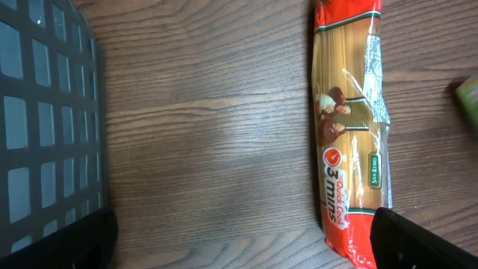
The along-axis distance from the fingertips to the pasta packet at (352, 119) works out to 137 millimetres.
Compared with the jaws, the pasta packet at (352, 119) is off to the right.
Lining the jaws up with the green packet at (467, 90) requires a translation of 248 millimetres right and 0 millimetres up.
